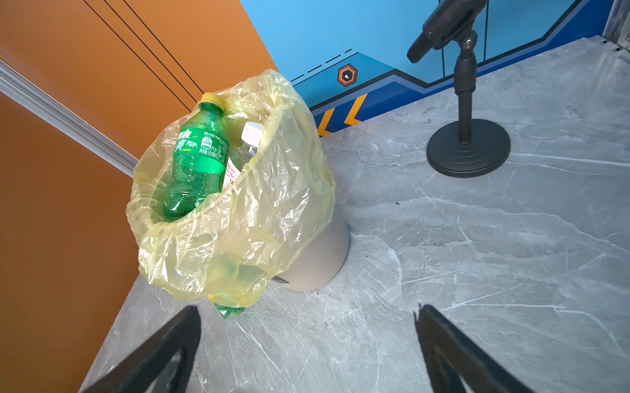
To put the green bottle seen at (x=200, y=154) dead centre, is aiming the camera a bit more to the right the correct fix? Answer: no
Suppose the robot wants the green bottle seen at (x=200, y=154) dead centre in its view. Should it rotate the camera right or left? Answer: left
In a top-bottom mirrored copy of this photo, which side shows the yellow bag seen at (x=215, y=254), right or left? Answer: left
